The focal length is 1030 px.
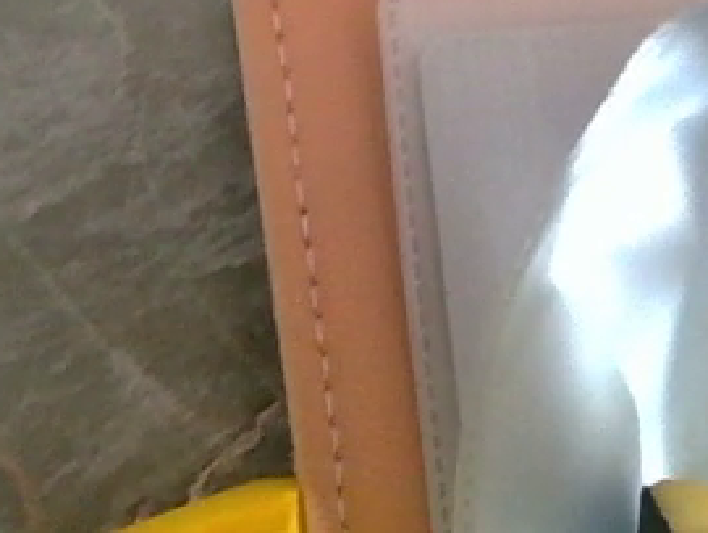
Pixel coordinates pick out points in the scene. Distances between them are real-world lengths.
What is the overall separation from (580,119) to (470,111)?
0.40 inches

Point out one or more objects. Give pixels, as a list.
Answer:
- clear sleeve (696, 242)

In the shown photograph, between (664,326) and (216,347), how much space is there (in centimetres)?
4.1

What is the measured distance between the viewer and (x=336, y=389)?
3.69 inches

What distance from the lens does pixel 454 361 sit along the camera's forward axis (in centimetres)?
9.3

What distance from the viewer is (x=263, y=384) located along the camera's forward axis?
9.7cm

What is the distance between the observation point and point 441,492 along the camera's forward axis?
94 millimetres

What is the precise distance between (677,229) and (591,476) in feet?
0.078

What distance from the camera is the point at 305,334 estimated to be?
9.4cm

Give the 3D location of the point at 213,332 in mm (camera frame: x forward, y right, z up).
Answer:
(96, -12, -6)

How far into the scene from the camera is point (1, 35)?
0.300 feet

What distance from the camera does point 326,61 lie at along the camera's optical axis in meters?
0.093

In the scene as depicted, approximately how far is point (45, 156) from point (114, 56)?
0.034 ft

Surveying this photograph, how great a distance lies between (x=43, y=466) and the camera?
0.095 metres

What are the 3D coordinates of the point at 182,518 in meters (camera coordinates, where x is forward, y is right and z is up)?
(0.088, -0.014, -0.020)
